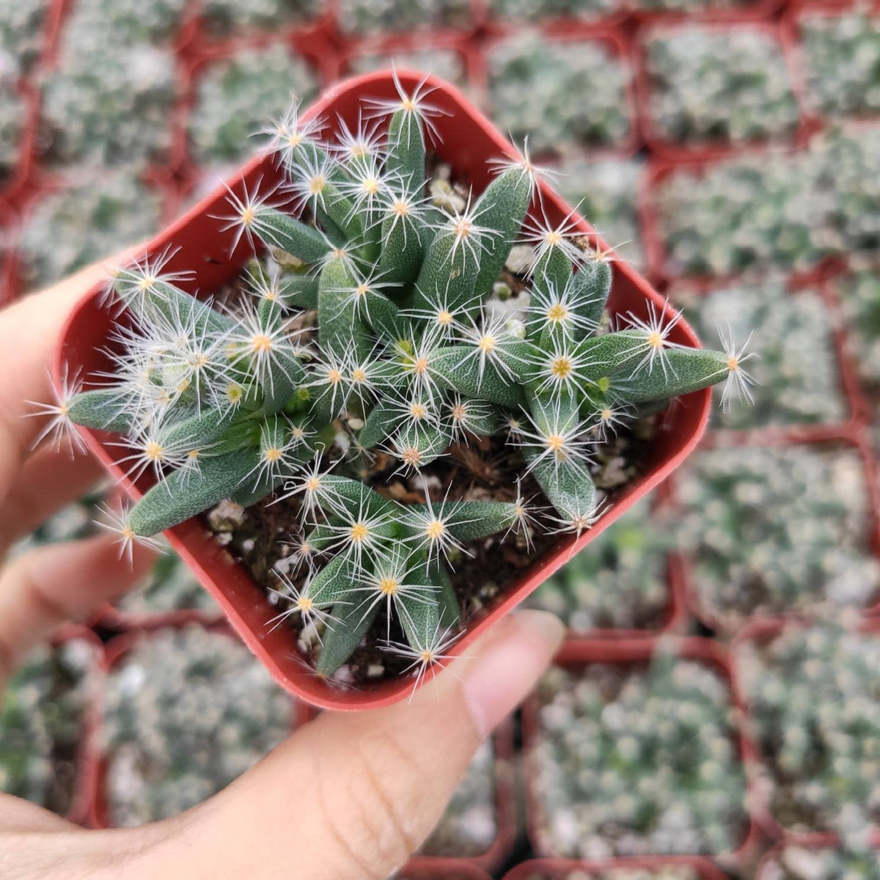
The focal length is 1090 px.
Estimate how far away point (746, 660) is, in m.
0.207
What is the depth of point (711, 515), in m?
0.211
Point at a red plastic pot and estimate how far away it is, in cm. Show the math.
Pixel: (221, 268)
Opposite edges: (261, 655), (468, 101)
Size in pixels = √((468 - 261)² + (655 - 101)²) = 591 px
Physical size ≈ 7.7 cm
Depth = focal length · physical size / size in pixels = 1090 · 7.7 / 591 = 14.2 cm
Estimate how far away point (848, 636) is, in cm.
20.6
